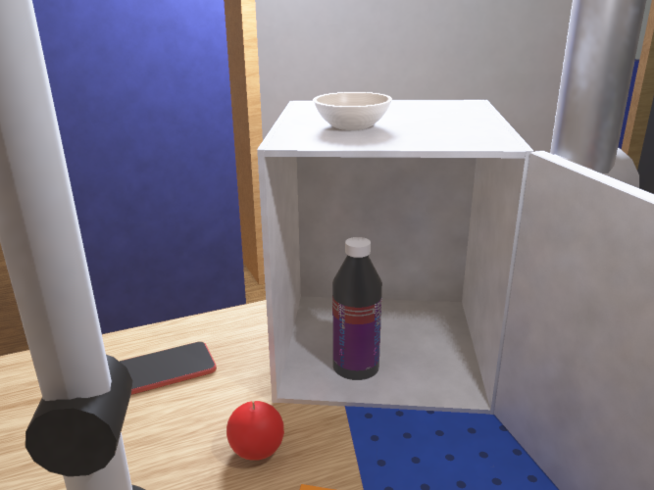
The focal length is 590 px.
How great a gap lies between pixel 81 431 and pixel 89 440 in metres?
0.010

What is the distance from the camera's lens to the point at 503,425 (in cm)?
68.1

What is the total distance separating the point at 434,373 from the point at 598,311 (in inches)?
11.39

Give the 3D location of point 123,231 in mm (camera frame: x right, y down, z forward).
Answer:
(-665, -43, 1879)

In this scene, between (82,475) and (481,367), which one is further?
(481,367)

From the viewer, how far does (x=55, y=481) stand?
601 millimetres

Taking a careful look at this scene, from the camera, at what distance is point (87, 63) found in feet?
5.418

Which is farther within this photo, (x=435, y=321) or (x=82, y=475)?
(x=435, y=321)

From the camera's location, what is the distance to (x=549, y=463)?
1.984 feet

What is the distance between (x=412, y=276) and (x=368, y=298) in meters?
0.230

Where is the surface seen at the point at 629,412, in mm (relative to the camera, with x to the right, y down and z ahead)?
(247, 136, 490)

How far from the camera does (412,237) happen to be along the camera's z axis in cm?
88.7

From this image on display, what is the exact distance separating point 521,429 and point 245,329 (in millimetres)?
405

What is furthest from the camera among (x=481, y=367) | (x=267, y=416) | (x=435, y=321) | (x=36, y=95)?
(x=435, y=321)

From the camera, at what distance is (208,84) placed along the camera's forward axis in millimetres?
1813

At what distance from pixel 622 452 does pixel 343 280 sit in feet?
1.080

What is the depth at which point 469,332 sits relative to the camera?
0.847 m

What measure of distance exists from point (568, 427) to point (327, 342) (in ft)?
1.134

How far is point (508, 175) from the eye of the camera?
2.089ft

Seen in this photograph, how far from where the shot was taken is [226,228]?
2022 mm

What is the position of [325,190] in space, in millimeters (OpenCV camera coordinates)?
(-3, -80, 866)

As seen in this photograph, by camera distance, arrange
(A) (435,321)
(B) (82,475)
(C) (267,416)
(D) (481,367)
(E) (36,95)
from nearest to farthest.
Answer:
(E) (36,95), (B) (82,475), (C) (267,416), (D) (481,367), (A) (435,321)
